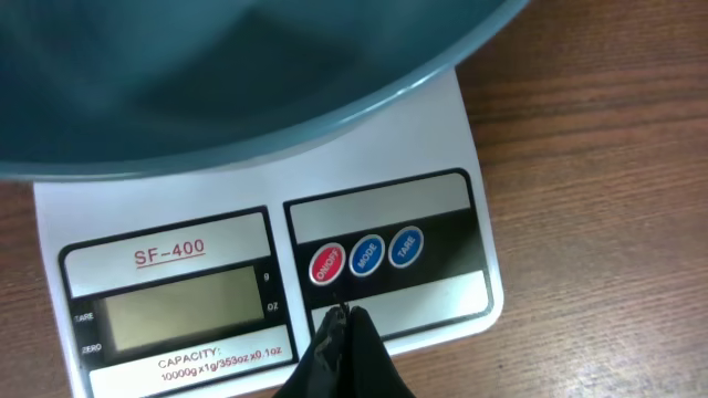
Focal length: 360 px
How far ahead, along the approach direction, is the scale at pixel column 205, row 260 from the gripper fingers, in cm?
Around 2.9 cm forward.
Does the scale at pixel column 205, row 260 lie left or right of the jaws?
My answer: left.
